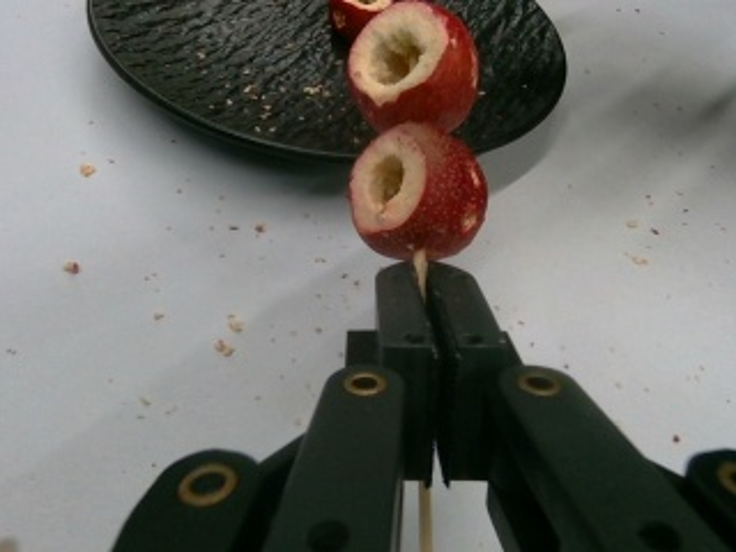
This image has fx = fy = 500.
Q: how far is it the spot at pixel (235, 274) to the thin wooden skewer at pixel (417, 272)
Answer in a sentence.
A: The thin wooden skewer at pixel (417, 272) lies at a distance from the spot at pixel (235, 274) of about 0.080 meters.
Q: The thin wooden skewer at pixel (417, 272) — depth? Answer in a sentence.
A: From where the picture was taken, the thin wooden skewer at pixel (417, 272) is about 0.097 meters away.
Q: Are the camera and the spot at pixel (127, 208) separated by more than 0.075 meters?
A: yes
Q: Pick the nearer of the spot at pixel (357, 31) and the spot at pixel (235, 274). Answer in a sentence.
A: Comparing the spot at pixel (357, 31) and the spot at pixel (235, 274), the smaller distance from the camera belongs to the spot at pixel (235, 274).
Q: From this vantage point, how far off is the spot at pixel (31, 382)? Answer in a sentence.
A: The range from the camera to the spot at pixel (31, 382) is 0.129 meters.
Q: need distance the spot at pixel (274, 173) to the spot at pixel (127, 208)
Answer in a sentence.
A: Between the spot at pixel (274, 173) and the spot at pixel (127, 208), the distance is 0.052 meters.
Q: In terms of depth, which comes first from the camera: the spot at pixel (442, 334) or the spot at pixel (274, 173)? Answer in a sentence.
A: Checking the spot at pixel (442, 334) against the spot at pixel (274, 173), the one with less depth is the spot at pixel (442, 334).
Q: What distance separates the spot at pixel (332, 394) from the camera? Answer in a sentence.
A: In camera coordinates, the spot at pixel (332, 394) has a depth of 0.069 meters.
